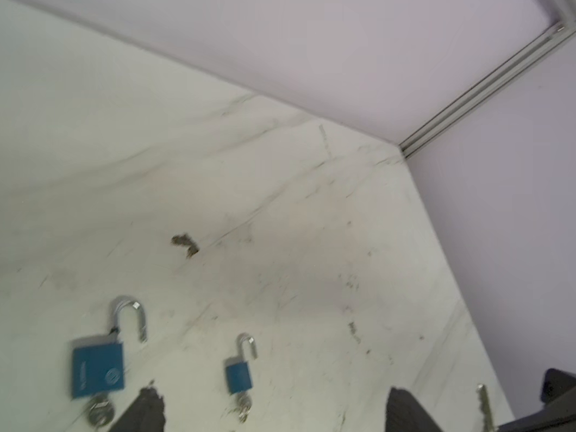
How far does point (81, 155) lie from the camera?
0.37 meters

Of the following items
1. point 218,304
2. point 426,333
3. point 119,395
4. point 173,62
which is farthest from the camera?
point 426,333

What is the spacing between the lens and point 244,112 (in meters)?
0.57

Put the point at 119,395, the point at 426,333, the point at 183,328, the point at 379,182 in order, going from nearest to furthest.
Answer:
the point at 119,395 → the point at 183,328 → the point at 426,333 → the point at 379,182

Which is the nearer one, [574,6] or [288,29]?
[288,29]

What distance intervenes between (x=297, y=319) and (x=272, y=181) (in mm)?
190

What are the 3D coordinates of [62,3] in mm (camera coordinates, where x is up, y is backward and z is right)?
(248, -442, -282)

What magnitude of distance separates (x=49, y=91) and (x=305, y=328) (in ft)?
1.25

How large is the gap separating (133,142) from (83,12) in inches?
7.43

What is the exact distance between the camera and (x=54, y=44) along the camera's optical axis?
408 millimetres

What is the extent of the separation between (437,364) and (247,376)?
1.177 ft

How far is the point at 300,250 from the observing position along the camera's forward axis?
20.14 inches

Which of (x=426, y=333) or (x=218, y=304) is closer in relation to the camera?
(x=218, y=304)

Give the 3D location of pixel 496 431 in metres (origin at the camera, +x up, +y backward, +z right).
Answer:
(-0.089, -0.167, 0.092)

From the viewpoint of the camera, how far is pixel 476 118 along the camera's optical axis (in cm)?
80.7

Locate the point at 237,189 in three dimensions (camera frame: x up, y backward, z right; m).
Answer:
(0.034, -0.489, -0.069)

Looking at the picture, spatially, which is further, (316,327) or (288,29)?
(288,29)

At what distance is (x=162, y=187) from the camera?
0.42 metres

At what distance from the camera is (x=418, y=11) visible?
1.935ft

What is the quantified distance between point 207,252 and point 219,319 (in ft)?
0.24

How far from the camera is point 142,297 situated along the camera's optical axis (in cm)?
34.8

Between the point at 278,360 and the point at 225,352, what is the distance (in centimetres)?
6.6

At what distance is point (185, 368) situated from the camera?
1.131ft
